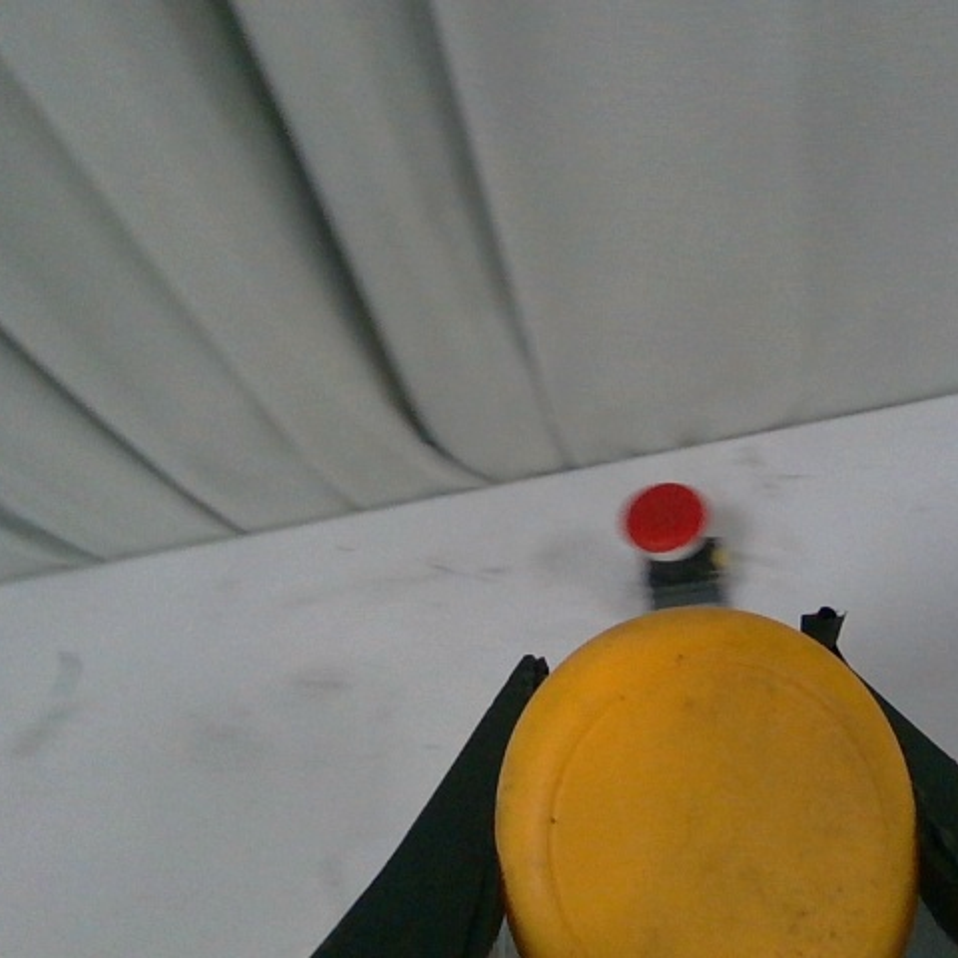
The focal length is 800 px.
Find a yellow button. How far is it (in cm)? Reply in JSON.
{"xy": [705, 787], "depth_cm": 6.7}
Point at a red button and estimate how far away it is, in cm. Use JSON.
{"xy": [665, 517], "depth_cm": 36.4}
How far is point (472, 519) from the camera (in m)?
0.510
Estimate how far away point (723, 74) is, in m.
0.292
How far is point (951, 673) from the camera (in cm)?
34.9
